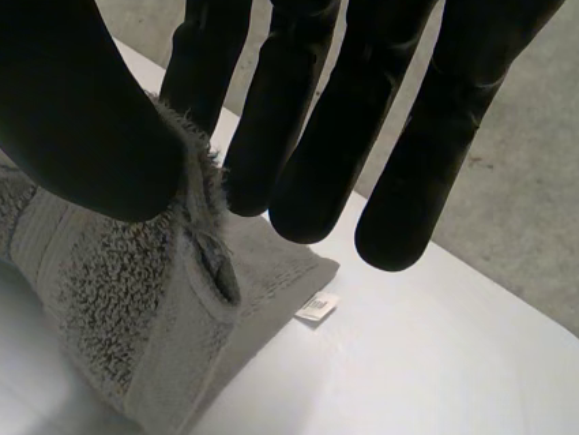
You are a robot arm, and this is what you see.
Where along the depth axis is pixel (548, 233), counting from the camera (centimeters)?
65.5 centimeters
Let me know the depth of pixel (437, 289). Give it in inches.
22.2 inches
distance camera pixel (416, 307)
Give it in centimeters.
50.1 centimeters
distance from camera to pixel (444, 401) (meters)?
0.389 meters
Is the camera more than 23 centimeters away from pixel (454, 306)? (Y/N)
Y
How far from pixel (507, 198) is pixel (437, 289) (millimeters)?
168 millimeters
